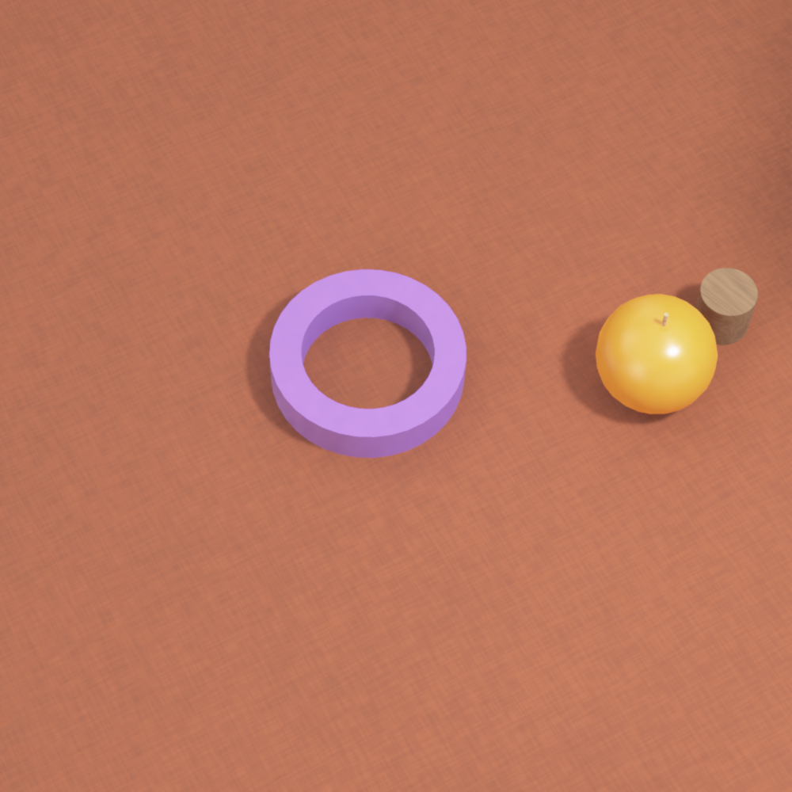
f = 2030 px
(1) Could you estimate how far the surface at (22,222) is from the camera?
A) 1.22m
B) 1.78m
Solution: A) 1.22m
(2) Tell me how far into the scene the surface at (736,276) sits, measured from the camera.
A) 1.17m
B) 0.68m
Solution: A) 1.17m
(3) how far is it the cylinder at (727,303) to the surface at (371,449)
A) 0.32m
B) 0.47m
C) 0.22m
Solution: C) 0.22m
(4) At what distance from the camera does the cylinder at (727,303) appear?
A) 1.16m
B) 3.60m
C) 2.05m
D) 6.34m
Solution: A) 1.16m
(5) Let me know the depth of the surface at (283,222).
A) 0.67m
B) 1.22m
Solution: B) 1.22m
